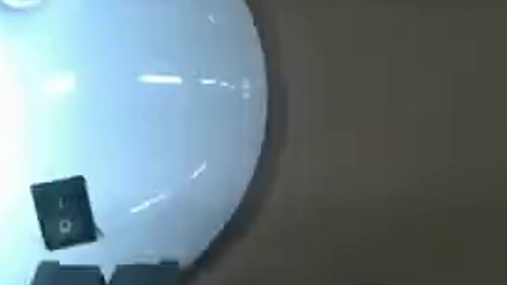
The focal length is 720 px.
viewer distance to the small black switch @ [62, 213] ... 211 millimetres
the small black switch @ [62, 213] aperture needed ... 16 millimetres
